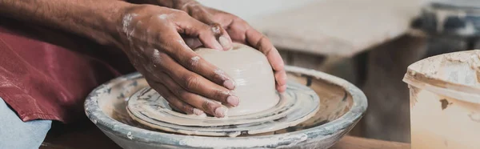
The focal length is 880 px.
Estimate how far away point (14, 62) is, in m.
1.185
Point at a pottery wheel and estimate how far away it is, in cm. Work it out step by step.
Location: (230, 125)
Edges: (131, 115), (317, 110)
Size in pixels = sqrt((317 - 131)^2 + (115 - 110)^2) = 186 px
Real size: about 24.0 cm
Distance from the camera = focal length * real size / size in pixels = 880 * 24.0 / 186 = 113.5 cm
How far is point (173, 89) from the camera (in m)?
1.120
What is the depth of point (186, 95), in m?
1.106
